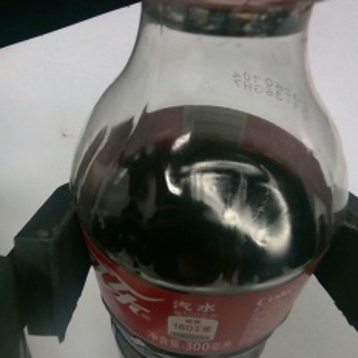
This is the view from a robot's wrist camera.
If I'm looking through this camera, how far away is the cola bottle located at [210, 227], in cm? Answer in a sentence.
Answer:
Relative to the camera, the cola bottle located at [210, 227] sits at a depth of 6.5 centimetres.
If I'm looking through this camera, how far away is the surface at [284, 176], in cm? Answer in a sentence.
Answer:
Relative to the camera, the surface at [284, 176] sits at a depth of 6.7 centimetres.
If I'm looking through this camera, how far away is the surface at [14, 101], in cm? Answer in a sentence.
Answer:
Relative to the camera, the surface at [14, 101] sits at a depth of 34.1 centimetres.
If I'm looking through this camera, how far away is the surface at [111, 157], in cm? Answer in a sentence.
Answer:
Relative to the camera, the surface at [111, 157] sits at a depth of 7.1 centimetres.
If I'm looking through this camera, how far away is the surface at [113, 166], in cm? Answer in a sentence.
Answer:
Relative to the camera, the surface at [113, 166] sits at a depth of 7.0 centimetres.
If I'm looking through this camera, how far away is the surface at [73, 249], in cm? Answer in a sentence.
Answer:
Relative to the camera, the surface at [73, 249] sits at a depth of 8.0 centimetres.
